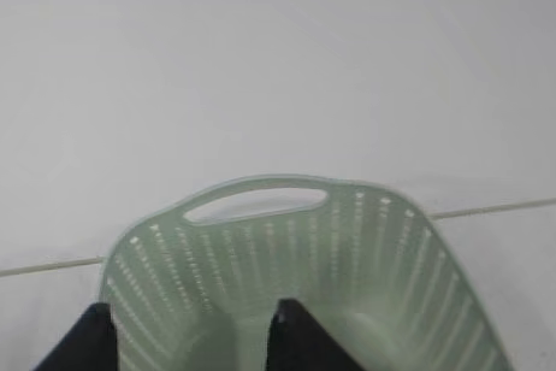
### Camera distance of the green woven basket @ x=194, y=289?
Approximately 31.4 cm.

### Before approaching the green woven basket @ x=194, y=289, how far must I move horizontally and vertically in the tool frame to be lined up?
You'd move 0.5 cm to the right and 10.3 cm down.

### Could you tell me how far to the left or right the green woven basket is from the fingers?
It's 0.5 cm to the right.

